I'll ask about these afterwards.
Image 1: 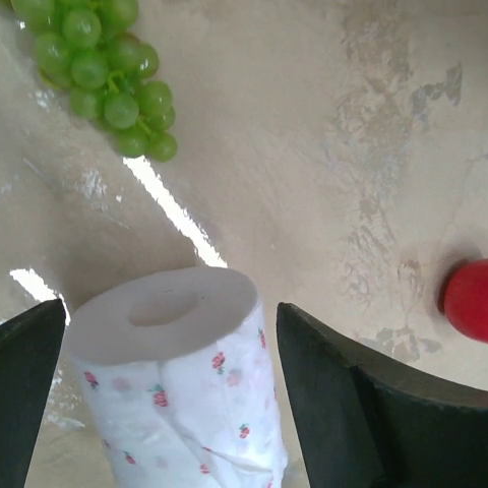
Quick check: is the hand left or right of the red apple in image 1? left
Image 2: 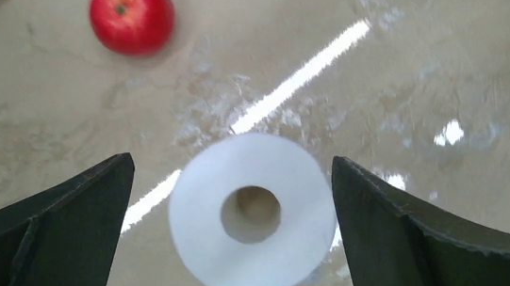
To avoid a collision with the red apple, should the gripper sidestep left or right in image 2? right
